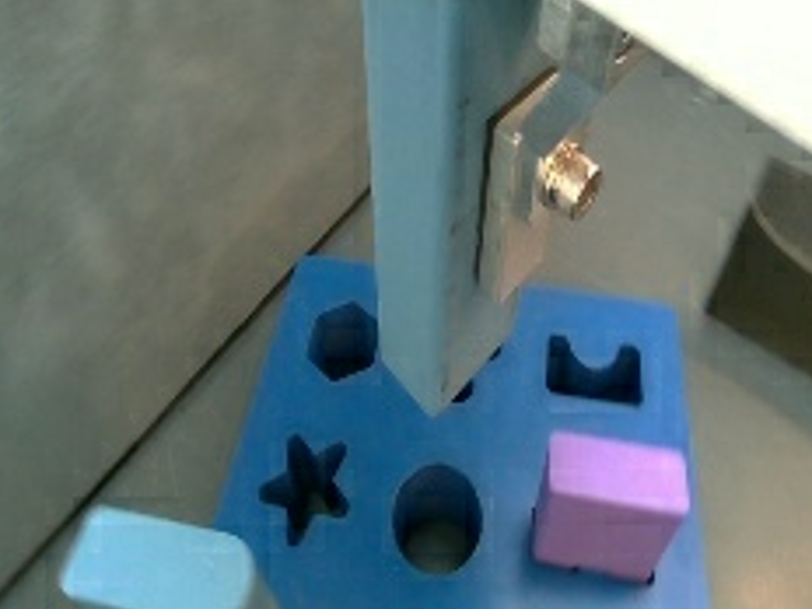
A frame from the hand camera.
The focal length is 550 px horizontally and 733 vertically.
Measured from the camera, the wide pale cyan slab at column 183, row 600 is one hundred forty-four millimetres away.
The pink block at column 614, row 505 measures fifty-three millimetres across.
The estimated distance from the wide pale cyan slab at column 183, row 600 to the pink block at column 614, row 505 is one hundred fifty millimetres.
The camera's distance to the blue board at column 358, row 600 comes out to two hundred forty-two millimetres.
